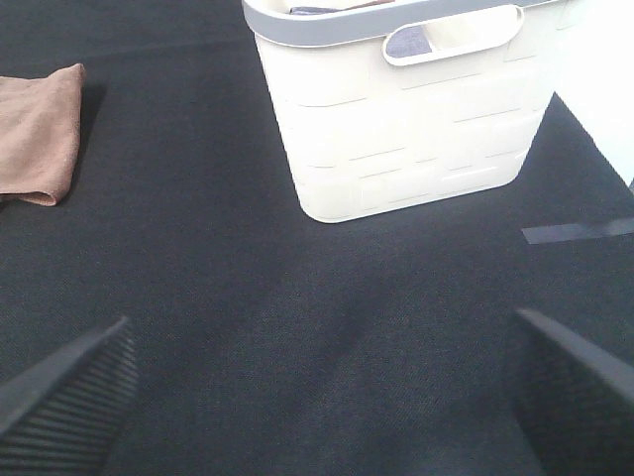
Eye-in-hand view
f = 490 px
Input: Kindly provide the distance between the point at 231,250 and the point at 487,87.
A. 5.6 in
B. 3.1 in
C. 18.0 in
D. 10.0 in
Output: D
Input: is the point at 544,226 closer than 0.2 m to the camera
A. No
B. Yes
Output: A
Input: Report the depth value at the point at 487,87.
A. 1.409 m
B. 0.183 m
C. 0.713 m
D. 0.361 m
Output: D
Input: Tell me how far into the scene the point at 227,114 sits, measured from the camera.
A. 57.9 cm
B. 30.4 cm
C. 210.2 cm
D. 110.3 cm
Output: A
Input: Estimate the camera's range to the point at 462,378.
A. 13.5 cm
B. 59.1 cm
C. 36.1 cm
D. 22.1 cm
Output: C
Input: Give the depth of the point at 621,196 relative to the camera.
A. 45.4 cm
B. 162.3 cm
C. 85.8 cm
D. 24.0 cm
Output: A
